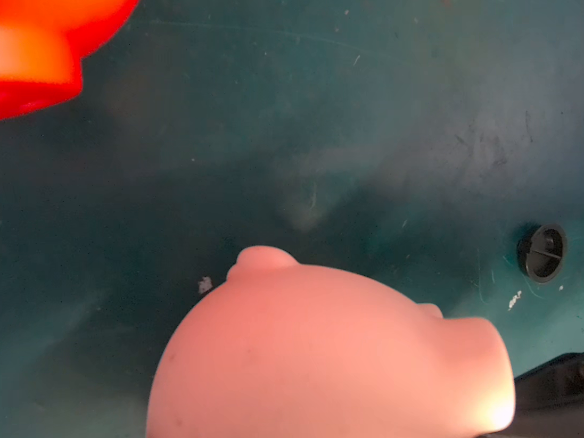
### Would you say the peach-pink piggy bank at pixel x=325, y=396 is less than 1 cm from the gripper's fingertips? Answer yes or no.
no

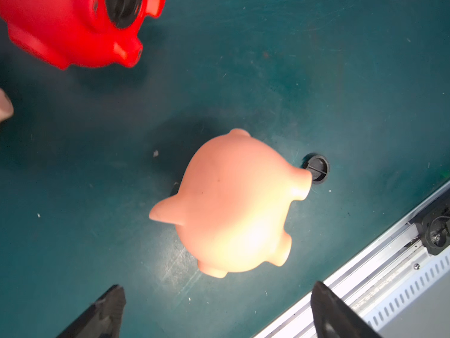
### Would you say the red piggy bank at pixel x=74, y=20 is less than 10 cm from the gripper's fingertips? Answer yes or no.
no

